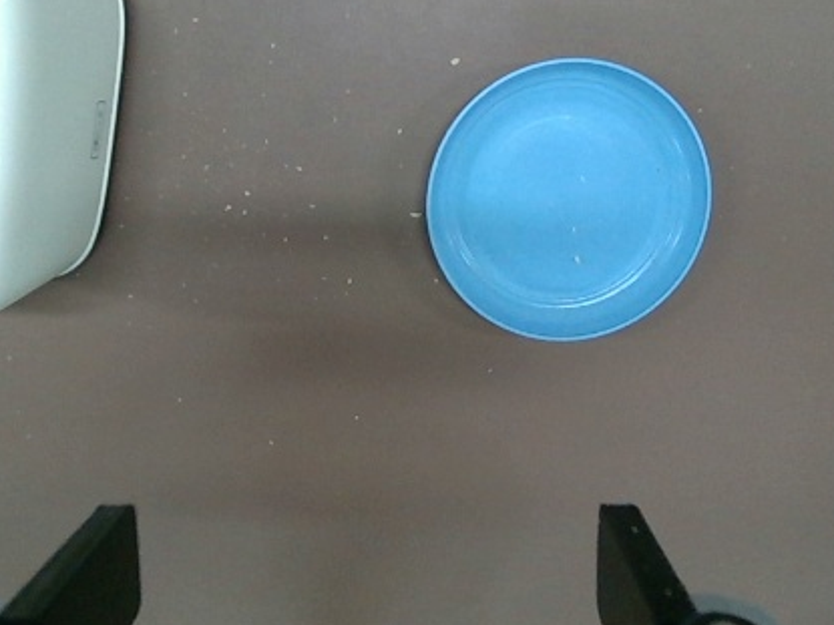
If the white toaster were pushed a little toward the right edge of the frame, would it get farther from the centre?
No.
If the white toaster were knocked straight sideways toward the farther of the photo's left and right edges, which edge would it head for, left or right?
Right.
